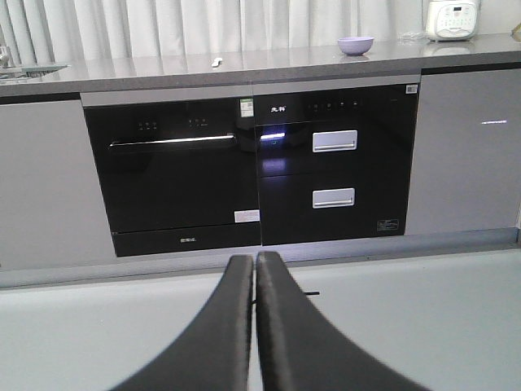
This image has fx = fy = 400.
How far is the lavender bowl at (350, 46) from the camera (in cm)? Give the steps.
Real size ≈ 11.5 cm
Endpoints: (339, 46), (371, 46)
Size in pixels = 371 − 339 = 32 px
Distance = focal length × real size ÷ size in pixels = 400 × 11.5 ÷ 32 = 143.8 cm
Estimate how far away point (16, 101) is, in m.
1.360
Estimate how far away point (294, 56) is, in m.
1.594
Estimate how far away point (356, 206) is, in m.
1.595
